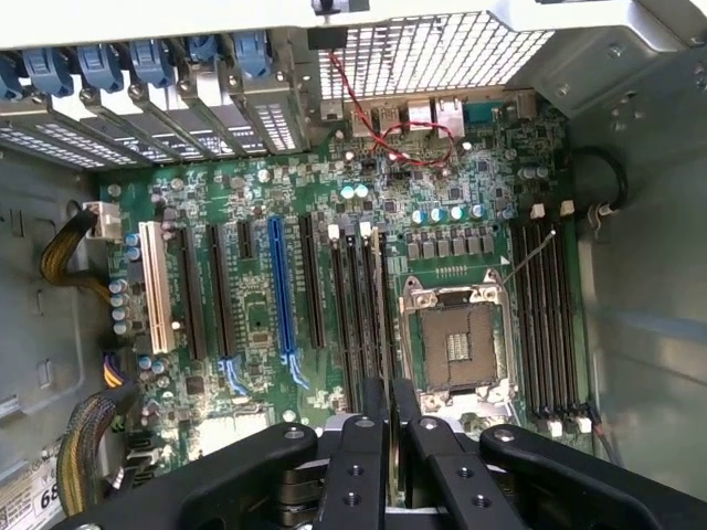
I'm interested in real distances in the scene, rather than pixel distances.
> How far off is the spot at 678,395 from the spot at 410,289? Tell me briefly.
Best guess: 0.16 m.
> Need depth of the spot at 284,493 from the camera. Answer in a sentence.
That's 0.10 m.
> Give me the range from the camera to the spot at 456,379. Tell me briefly.
Looks like 0.30 m.
> Estimate the camera's range to the spot at 588,117. Answer in a sentence.
The spot at 588,117 sits about 0.27 m away.
